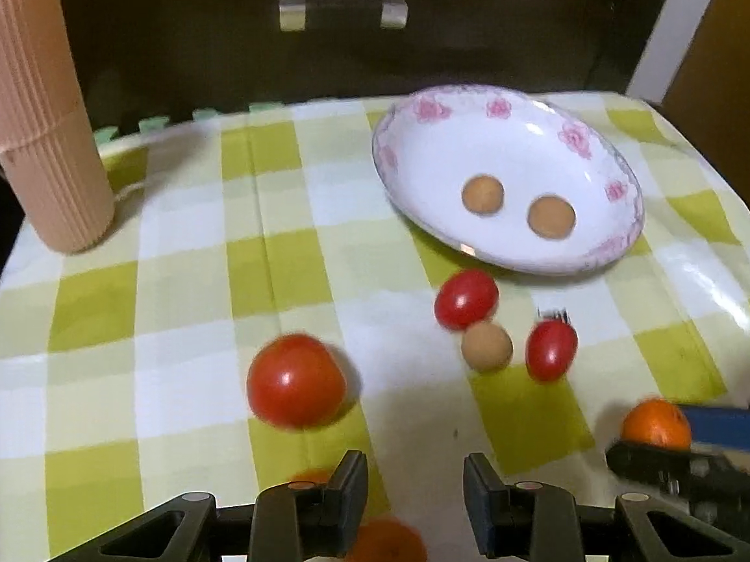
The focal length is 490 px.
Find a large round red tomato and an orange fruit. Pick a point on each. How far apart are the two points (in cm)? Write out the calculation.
Large round red tomato: at (296, 383), depth ~ 19.5 cm
Orange fruit: at (656, 422), depth ~ 17.9 cm
Gap in the image plane ~ 14.7 cm
Depth gap = 19.5 - 17.9 = 1.6 cm
Total distance = sqrt(gap in the image plane**2 + depth gap**2) = sqrt(14.7**2 + 1.6**2) = 14.8 cm
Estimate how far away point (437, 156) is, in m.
0.320
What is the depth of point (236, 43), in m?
0.287
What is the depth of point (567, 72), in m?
0.370
